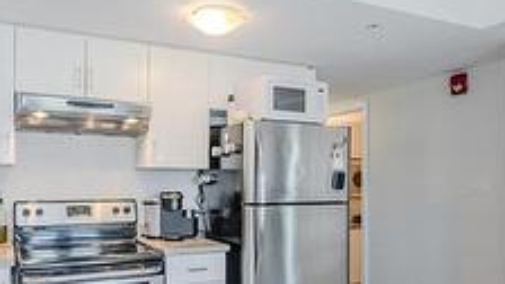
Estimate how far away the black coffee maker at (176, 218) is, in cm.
299.4
